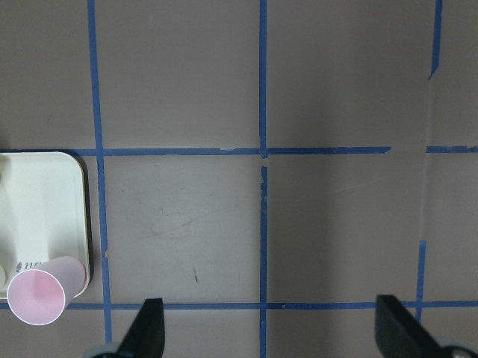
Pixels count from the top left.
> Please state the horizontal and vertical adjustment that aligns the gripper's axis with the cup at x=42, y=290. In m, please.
left by 0.291 m; down by 0.131 m
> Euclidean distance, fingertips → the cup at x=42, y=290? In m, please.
0.441 m
